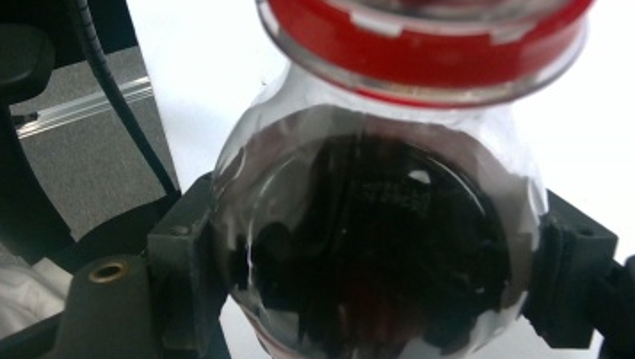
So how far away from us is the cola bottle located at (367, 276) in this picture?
69 mm

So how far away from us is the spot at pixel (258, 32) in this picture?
347 mm

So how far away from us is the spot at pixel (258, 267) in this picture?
73 mm

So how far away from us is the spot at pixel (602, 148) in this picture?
244 mm

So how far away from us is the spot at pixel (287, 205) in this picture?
70 mm

